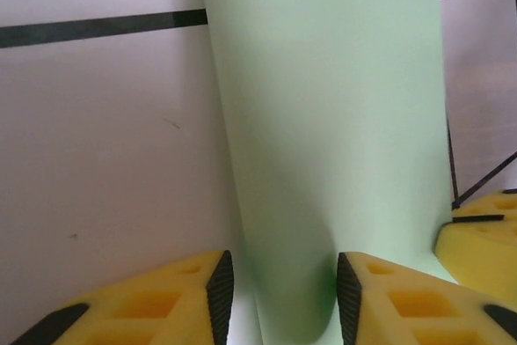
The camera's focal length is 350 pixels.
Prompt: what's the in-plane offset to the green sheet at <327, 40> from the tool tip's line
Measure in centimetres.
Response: Right: 1.3 cm, then up: 5.3 cm

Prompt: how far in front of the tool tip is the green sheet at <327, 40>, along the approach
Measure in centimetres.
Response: About 3.8 cm

